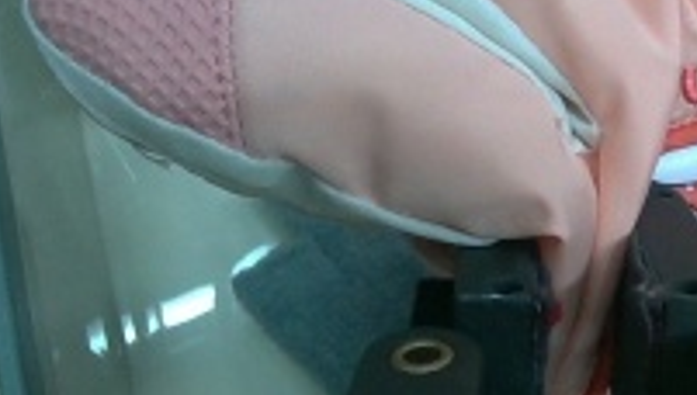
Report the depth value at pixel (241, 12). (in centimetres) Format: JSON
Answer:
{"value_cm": 7}
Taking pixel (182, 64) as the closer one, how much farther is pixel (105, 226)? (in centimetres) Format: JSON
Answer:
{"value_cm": 19}
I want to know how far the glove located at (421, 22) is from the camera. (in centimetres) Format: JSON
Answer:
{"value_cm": 7}
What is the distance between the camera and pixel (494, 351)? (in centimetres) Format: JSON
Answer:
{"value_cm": 8}
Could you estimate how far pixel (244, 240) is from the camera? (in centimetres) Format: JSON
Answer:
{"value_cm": 26}
